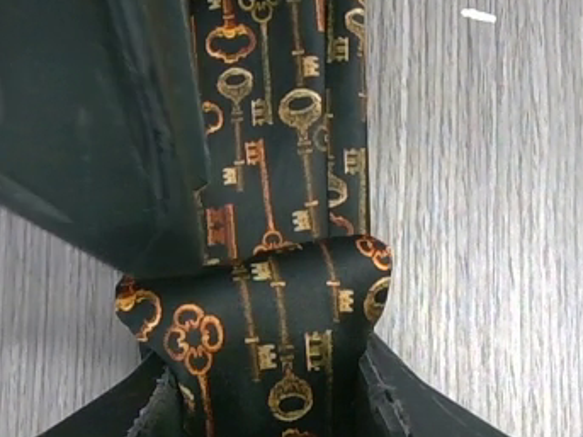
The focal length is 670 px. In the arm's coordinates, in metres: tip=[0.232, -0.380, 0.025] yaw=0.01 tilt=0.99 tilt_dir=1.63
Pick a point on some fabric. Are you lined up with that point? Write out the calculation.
Fabric: pixel (264, 334)
Where the gripper would land if lowered straight down: (278, 342)
Offset right in the picture ≈ 0.001 m
Offset up in the picture ≈ 0.002 m
Picture right, in the arm's axes = (cos(yaw), sin(yaw)) = (cos(0.01), sin(0.01)) = (1.000, 0.010)
Picture up, in the arm's axes = (-sin(yaw), cos(yaw)) = (-0.010, 1.000)
Move = offset right * picture right + offset up * picture up = 0.001 * (1.000, 0.010) + 0.002 * (-0.010, 1.000) = (0.001, 0.002) m
Target = tip + move = (0.232, -0.380) + (0.001, 0.002) = (0.233, -0.378) m
Length of the move = sqrt(0.001^2 + 0.002^2) = 0.002 m
Lined up (within 0.02 m)? 0.002 < 0.02, so yes
